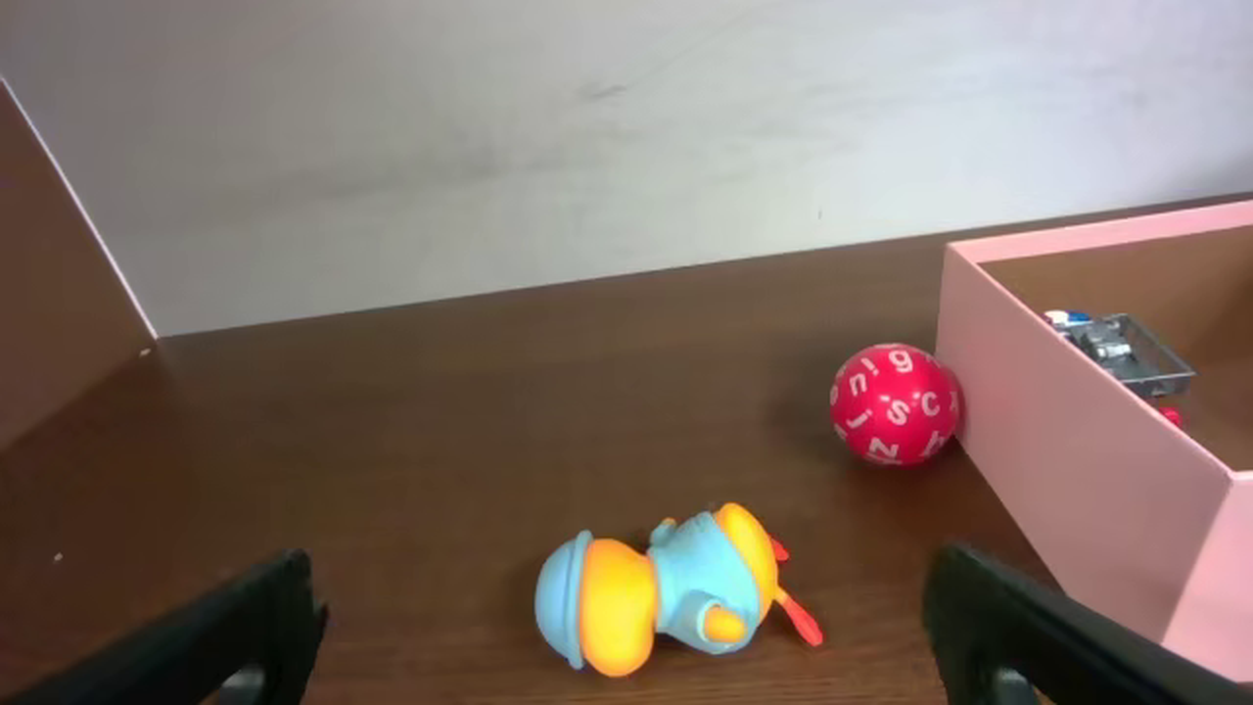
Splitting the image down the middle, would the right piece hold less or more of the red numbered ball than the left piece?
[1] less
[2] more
[2] more
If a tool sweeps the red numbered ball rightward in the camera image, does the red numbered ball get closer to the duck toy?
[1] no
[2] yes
[1] no
